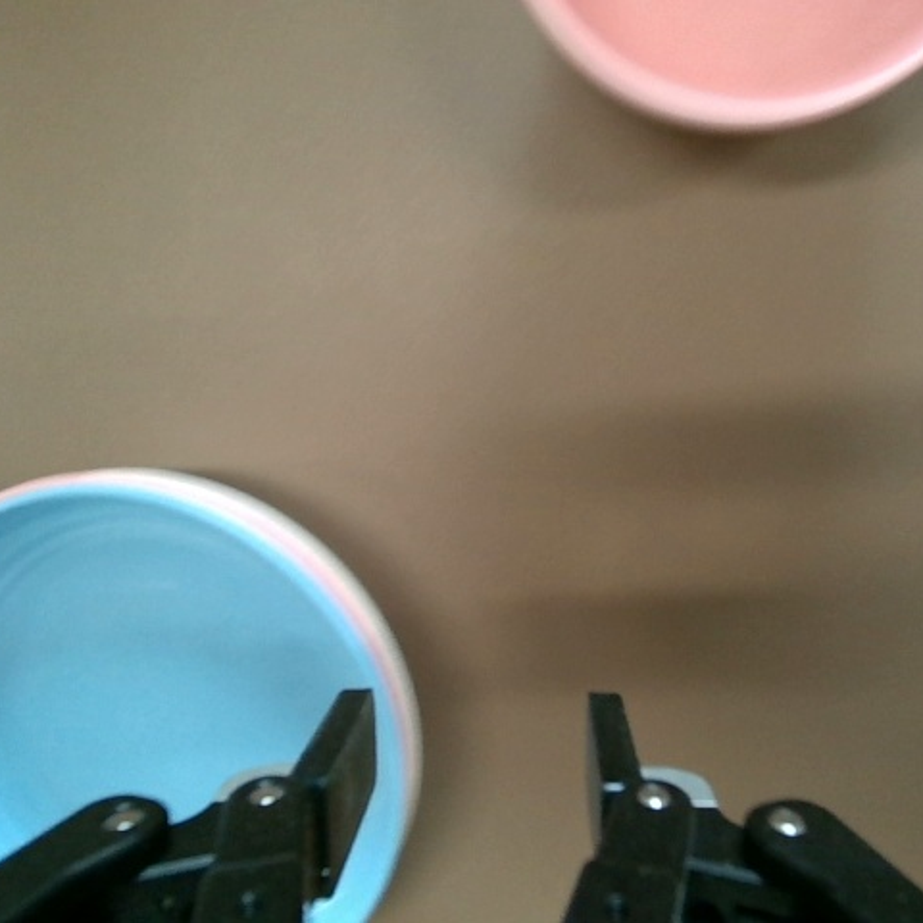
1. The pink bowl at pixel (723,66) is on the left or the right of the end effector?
Right
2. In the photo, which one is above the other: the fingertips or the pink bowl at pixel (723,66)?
The pink bowl at pixel (723,66)
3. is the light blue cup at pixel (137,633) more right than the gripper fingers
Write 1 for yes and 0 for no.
0
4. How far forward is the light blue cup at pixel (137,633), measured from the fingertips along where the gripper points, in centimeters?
11.5 centimeters
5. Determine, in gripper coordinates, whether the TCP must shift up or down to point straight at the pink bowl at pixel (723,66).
Up
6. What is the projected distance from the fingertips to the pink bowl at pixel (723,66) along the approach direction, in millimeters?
78 millimeters
